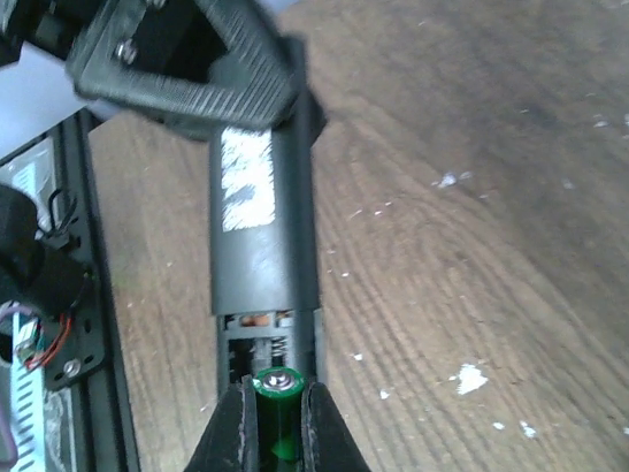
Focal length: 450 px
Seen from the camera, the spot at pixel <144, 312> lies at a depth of 418 mm.
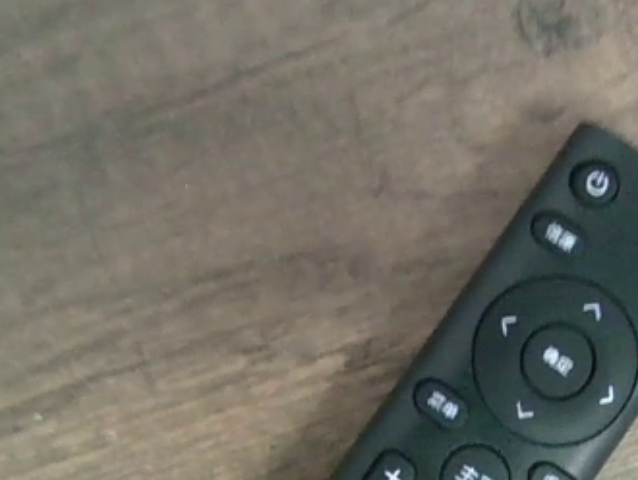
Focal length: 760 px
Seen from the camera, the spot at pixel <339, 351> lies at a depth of 145 mm.
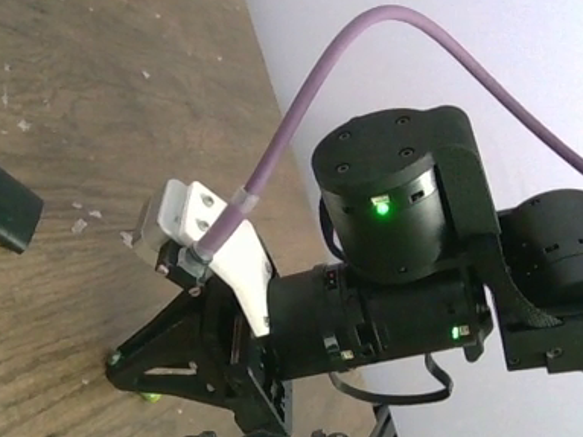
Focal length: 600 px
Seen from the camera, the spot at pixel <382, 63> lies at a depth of 814 mm.
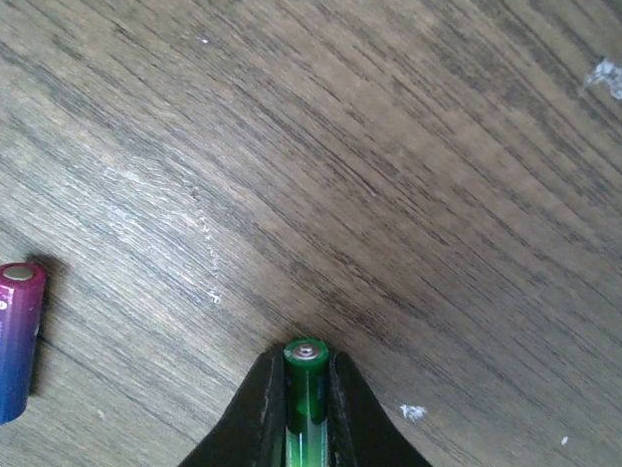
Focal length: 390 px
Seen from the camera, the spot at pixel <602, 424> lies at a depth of 96 mm.
